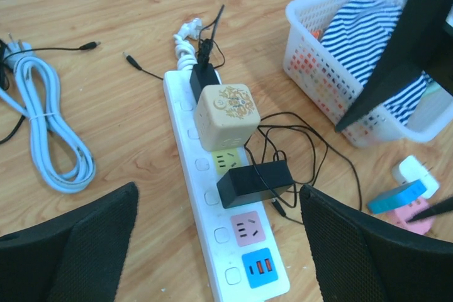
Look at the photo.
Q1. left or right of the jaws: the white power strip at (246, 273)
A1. right

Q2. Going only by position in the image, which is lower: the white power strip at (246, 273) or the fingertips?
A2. the white power strip at (246, 273)

